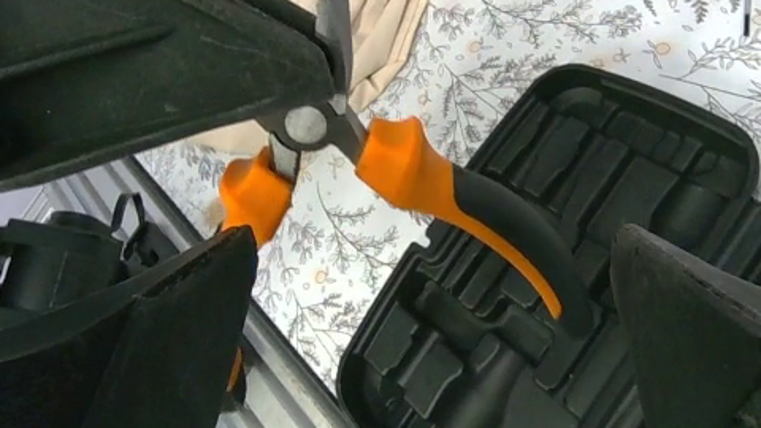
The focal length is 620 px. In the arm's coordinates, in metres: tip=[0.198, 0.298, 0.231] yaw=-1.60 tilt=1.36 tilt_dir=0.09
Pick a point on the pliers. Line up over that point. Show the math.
Pliers: pixel (393, 157)
Where the gripper would land: (644, 363)
Gap right in the image ≈ -0.003 m
Gap up in the image ≈ 0.018 m
Image right, in the arm's axes = (cos(yaw), sin(yaw)) = (cos(-1.60), sin(-1.60)) = (-0.029, -1.000)
Image up, in the arm's axes = (-sin(yaw), cos(yaw)) = (1.000, -0.029)
Move = gap right · image right + gap up · image up = -0.003 · (-0.029, -1.000) + 0.018 · (1.000, -0.029) = (0.018, 0.002) m
Goal = tip + move = (0.198, 0.298) + (0.018, 0.002) = (0.216, 0.300) m
Length of the move = √(0.018² + 0.002²) = 0.018 m
Lined up to begin with (within 0.02 m)? 0.018 < 0.02, so yes
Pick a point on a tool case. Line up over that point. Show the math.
Tool case: pixel (508, 419)
Where the gripper would land: (644, 363)
Gap right in the image ≈ -0.072 m
Gap up in the image ≈ -0.025 m
Image right, in the arm's axes = (cos(yaw), sin(yaw)) = (cos(-1.60), sin(-1.60)) = (-0.029, -1.000)
Image up, in the arm's axes = (-sin(yaw), cos(yaw)) = (1.000, -0.029)
Move = gap right · image right + gap up · image up = -0.072 · (-0.029, -1.000) + (-0.025) · (1.000, -0.029) = (-0.023, 0.073) m
Goal = tip + move = (0.198, 0.298) + (-0.023, 0.073) = (0.175, 0.371) m
Length of the move = √((-0.023)² + 0.073²) = 0.077 m
Lined up to begin with (within 0.02 m)? 0.077 ≥ 0.02, so no
